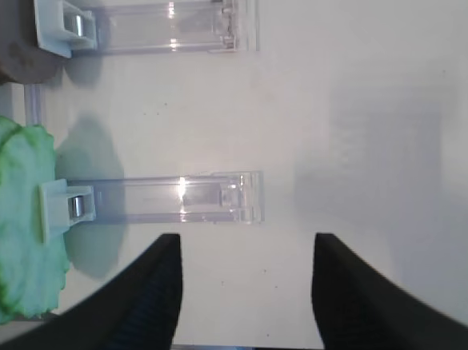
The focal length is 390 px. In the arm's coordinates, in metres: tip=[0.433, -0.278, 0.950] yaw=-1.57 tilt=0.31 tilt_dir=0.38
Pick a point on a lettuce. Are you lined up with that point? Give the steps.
Lettuce: at (18, 216)
Spot straight below the gripper: (272, 193)
Offset right in the image ≈ -0.146 m
Offset up in the image ≈ -0.008 m
Image right, in the arm's axes = (cos(yaw), sin(yaw)) = (cos(-1.57), sin(-1.57)) = (0.001, -1.000)
Image up, in the arm's axes = (-sin(yaw), cos(yaw)) = (1.000, 0.001)
Move = offset right × image right + offset up × image up = -0.146 × (0.001, -1.000) + (-0.008) × (1.000, 0.001) = (-0.008, 0.146) m
Goal = tip + move = (0.433, -0.278) + (-0.008, 0.146) = (0.425, -0.132) m
Distance to move = √((-0.008)² + 0.146²) = 0.146 m
Lined up (within 0.02 m)? 0.146 ≥ 0.02, so no
